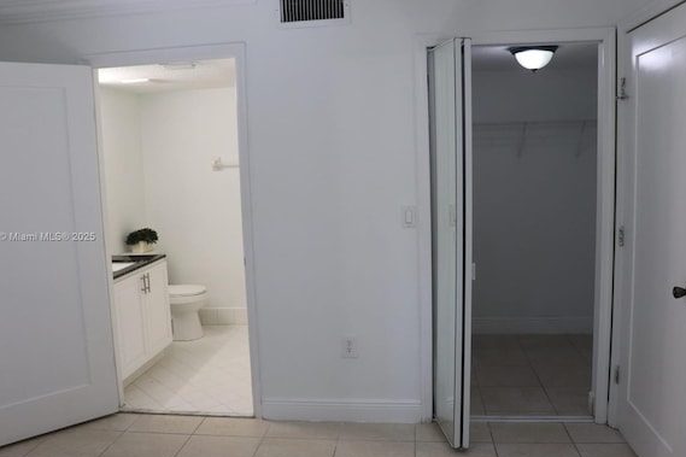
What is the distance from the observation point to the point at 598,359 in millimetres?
3031

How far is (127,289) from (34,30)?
1614 millimetres

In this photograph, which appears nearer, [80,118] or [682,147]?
[682,147]

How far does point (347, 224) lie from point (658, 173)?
1449mm

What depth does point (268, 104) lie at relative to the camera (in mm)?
3034

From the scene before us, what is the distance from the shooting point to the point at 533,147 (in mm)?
4586

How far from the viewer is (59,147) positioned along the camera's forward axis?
3.02m

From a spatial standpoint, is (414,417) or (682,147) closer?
(682,147)

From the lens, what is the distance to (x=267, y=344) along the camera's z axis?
3167 mm

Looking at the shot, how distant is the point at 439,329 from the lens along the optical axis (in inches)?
118

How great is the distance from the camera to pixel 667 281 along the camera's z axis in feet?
8.00

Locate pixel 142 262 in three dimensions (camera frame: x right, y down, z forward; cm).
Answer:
(-141, 24, 402)

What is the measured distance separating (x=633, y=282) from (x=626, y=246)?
18 centimetres

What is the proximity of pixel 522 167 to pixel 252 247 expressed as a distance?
2498 mm

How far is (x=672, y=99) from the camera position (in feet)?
7.86

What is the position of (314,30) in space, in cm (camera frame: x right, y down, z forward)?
(-15, -101, 297)

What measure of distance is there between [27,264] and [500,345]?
10.8 ft

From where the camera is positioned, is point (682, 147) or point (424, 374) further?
point (424, 374)

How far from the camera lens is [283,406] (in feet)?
10.5

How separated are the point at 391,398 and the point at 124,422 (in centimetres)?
151

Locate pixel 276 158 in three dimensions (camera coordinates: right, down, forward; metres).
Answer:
(-0.35, -0.37, 3.05)
